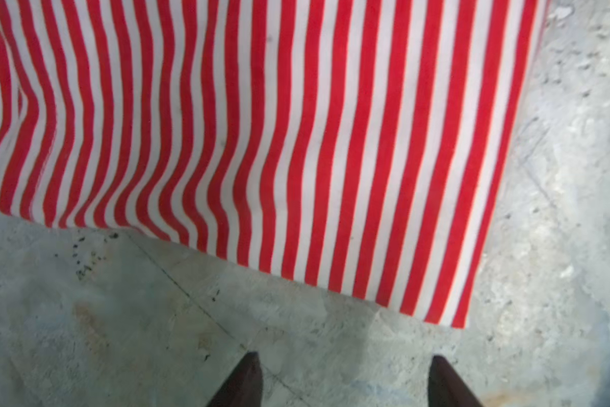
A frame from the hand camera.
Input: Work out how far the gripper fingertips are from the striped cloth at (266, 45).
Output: 10.1 cm.
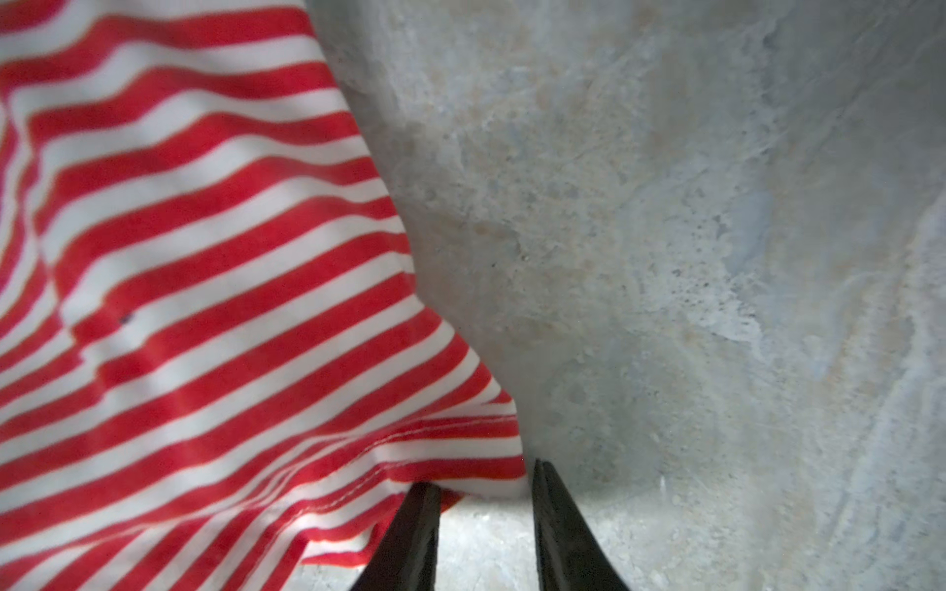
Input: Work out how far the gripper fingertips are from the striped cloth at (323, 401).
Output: 4.7 cm.
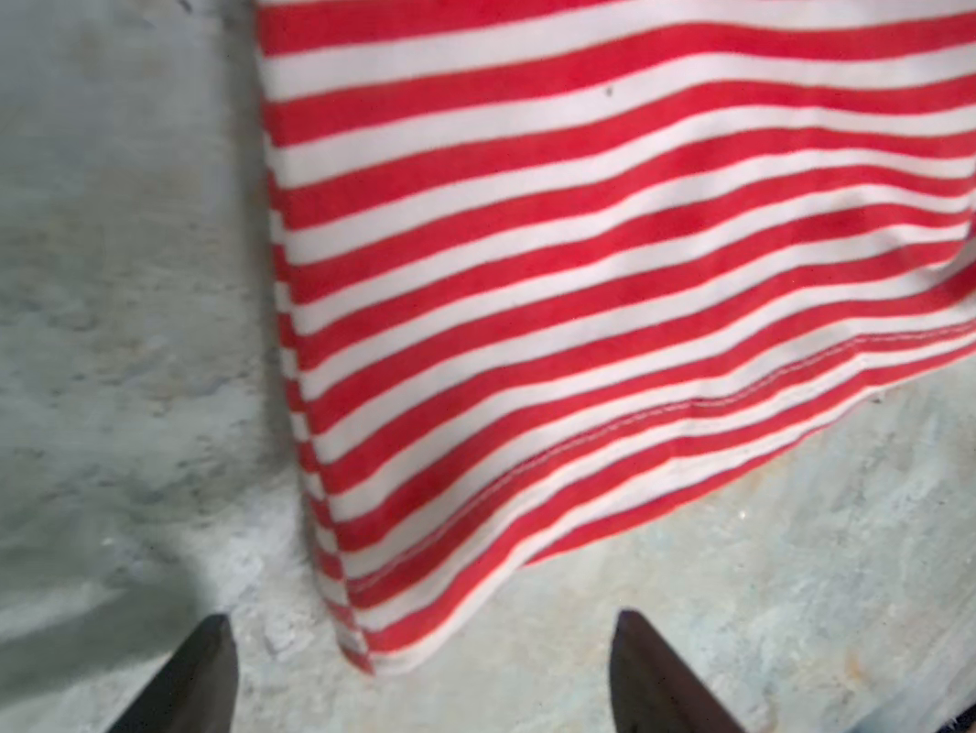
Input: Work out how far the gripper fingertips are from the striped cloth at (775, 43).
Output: 10.4 cm.
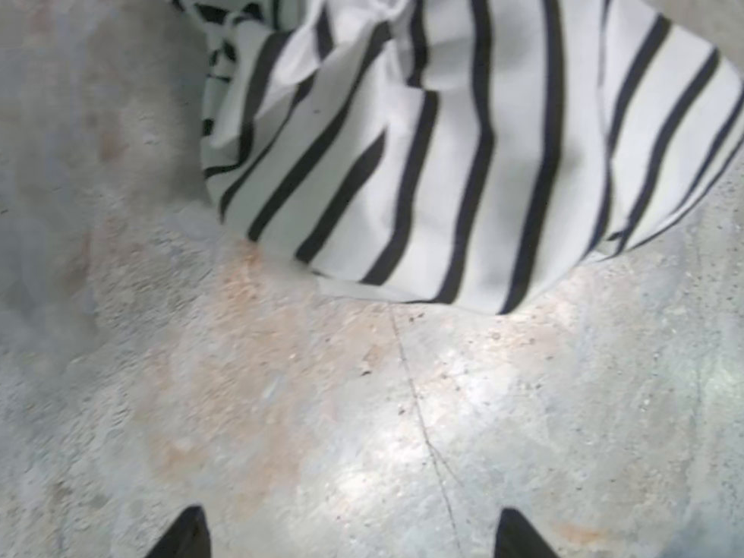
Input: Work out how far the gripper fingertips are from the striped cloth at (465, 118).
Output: 9.6 cm.
